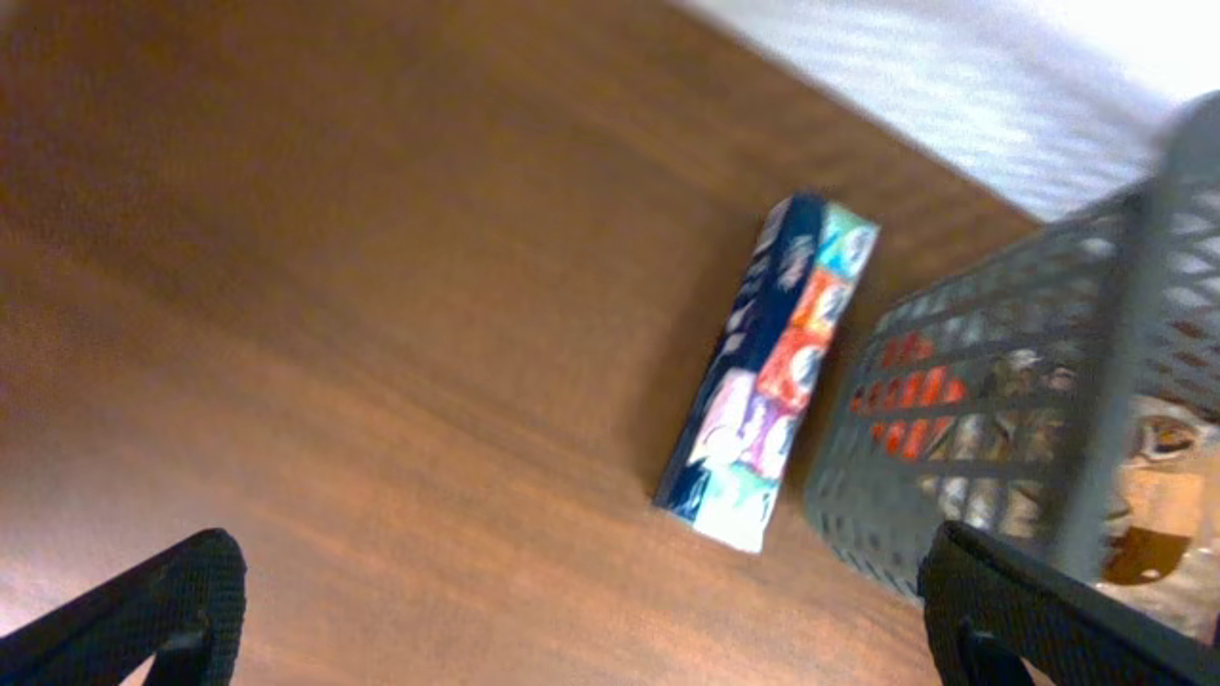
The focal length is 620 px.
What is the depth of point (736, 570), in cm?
47.9
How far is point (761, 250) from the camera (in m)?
0.495
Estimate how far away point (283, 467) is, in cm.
41.6
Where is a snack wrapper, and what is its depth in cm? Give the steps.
Pixel: (721, 477)
Edges: (703, 533), (835, 203)
Apparent size = sqrt((835 - 703)**2 + (533 - 203)**2) = 355 px
True size ~ 26.6 cm
Depth = focal length * true size / apparent size = 620 * 26.6 / 355 = 46.5 cm
